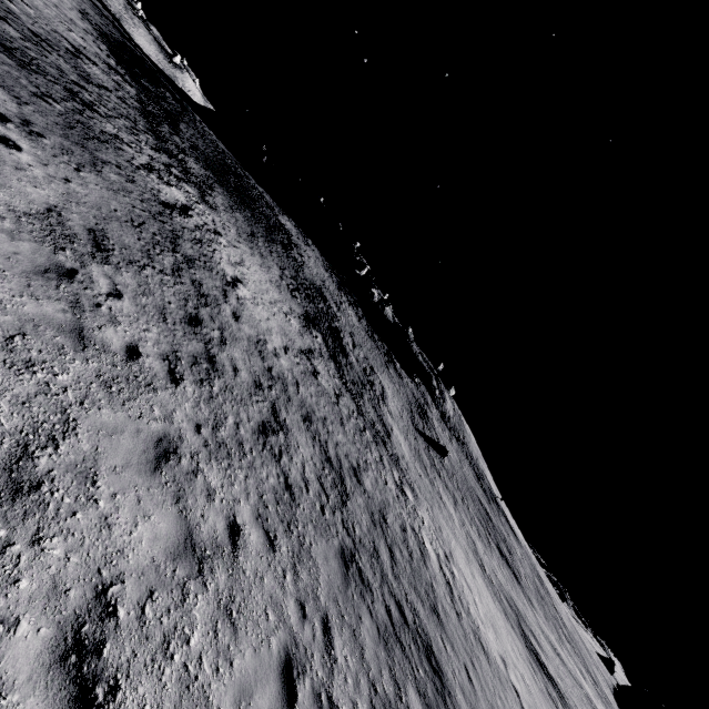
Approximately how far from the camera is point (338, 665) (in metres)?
6.57

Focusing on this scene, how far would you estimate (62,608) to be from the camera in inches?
138

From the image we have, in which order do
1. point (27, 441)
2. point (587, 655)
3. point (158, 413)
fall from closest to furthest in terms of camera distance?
point (27, 441) < point (158, 413) < point (587, 655)

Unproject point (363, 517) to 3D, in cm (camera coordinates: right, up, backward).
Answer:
(31, -582, -1267)

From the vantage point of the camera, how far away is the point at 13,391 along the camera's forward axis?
4533 mm

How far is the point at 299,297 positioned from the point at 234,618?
26.0 metres

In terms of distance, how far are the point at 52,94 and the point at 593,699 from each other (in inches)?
2285

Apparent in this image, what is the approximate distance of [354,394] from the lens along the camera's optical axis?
1007 inches

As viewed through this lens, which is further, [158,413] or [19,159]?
[19,159]

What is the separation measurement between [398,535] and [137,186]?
58.2 feet

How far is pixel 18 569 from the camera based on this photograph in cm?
341

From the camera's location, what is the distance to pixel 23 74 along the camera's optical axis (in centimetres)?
1183

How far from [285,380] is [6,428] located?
36.4ft

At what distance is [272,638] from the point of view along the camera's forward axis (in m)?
5.60

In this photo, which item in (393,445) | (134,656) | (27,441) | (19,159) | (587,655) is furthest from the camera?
(587,655)

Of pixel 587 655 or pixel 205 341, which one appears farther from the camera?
pixel 587 655

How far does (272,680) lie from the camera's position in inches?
201

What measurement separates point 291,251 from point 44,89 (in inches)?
1026

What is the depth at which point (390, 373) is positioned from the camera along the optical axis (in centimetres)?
4457

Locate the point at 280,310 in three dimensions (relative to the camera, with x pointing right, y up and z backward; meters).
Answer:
(-4.72, 2.82, -22.46)

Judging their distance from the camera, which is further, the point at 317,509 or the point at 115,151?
the point at 115,151

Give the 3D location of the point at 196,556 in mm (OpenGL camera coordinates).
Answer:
(-2385, -3051, -5358)

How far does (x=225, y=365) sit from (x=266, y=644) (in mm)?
7314
